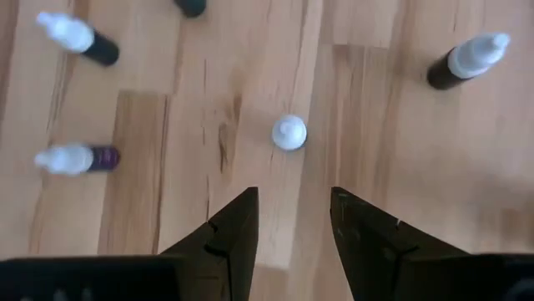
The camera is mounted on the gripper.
In a mirror-image copy of this picture, where would the white cap located at (289, 133) be relative to the small white-capped bottle located at (73, 159): right or left?
Left.

A tray lid slides in from the camera's right side. Which is hidden last: the white cap located at (289, 133) or the small white-capped bottle located at (73, 159)?
The small white-capped bottle.

